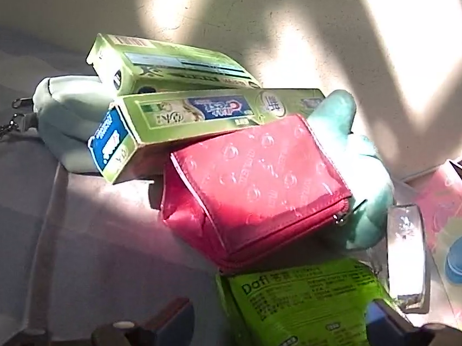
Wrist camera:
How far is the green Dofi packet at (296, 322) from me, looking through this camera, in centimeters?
Approximately 18.1 cm.
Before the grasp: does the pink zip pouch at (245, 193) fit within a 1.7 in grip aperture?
No.
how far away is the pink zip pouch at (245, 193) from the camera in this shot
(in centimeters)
Approximately 20.0 cm.
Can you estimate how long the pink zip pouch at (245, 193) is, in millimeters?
Approximately 97 mm.
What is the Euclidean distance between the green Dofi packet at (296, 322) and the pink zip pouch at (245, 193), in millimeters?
Approximately 68 mm.
